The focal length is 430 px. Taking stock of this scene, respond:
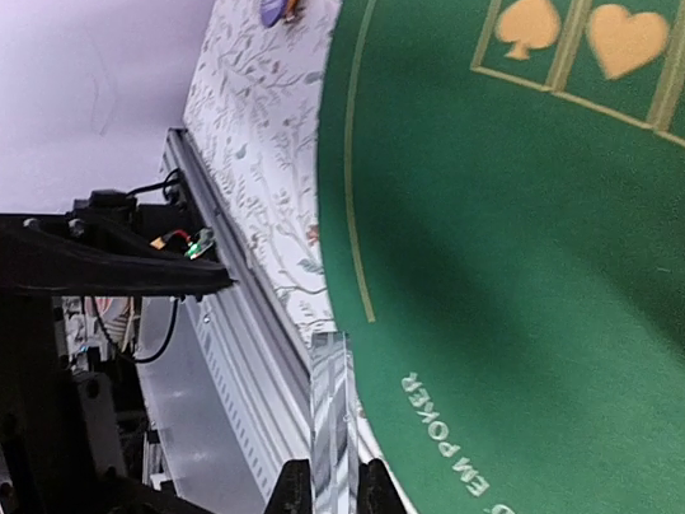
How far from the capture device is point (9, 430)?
0.100 metres

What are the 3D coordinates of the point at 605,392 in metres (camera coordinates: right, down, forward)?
(0.096, 0.049, 0.132)

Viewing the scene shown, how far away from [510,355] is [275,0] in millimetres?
309

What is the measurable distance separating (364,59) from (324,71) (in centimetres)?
4.3

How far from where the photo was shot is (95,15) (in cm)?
46.5

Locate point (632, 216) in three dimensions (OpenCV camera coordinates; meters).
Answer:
(0.100, -0.014, 0.127)

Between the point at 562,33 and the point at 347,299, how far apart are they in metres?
0.182

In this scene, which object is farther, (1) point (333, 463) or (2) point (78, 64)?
(2) point (78, 64)

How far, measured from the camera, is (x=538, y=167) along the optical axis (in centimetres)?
15.7

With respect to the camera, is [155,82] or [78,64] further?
[155,82]

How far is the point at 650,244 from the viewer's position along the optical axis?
0.121m

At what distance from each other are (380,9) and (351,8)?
32 mm

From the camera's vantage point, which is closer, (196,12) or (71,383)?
(71,383)

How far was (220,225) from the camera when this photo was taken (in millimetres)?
430

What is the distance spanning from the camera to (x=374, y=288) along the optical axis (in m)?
0.237

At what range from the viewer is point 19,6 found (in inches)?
15.62

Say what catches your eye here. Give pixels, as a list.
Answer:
- clear disc (331, 425)

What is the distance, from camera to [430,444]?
201 mm
